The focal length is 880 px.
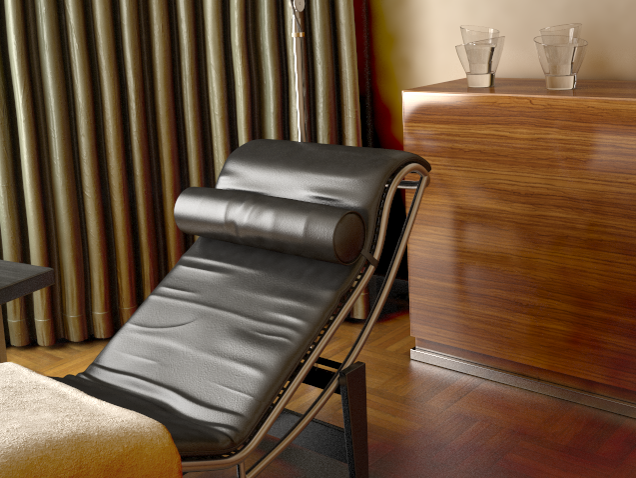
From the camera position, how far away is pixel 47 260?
10.4 ft

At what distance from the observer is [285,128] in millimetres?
3216

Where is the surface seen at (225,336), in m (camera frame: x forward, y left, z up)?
(2.12, 0.22, -0.23)

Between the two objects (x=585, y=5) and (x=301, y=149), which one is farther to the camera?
(x=585, y=5)

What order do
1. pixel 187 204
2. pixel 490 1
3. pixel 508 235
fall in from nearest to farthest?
pixel 187 204
pixel 508 235
pixel 490 1

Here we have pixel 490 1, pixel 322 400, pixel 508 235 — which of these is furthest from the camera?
pixel 490 1

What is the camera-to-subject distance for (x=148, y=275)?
328cm

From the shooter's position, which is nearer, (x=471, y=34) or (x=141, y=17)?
(x=471, y=34)

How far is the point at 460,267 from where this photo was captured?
9.06 feet

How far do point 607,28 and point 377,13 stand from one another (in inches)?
35.2

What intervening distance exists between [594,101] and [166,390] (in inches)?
52.4

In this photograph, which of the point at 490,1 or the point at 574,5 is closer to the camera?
the point at 574,5

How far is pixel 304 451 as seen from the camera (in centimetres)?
245

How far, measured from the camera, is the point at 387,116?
334cm

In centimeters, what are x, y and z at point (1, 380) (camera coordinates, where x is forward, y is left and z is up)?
(186, 65, -29)

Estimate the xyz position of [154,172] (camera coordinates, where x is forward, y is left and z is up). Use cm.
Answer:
(327, 61, 25)

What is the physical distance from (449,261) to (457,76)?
72 cm

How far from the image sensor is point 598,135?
237cm

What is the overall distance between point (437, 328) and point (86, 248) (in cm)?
130

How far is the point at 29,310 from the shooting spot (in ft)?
10.7

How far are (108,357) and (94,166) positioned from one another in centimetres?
107

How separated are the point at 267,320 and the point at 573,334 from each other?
97 cm

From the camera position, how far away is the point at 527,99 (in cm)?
247
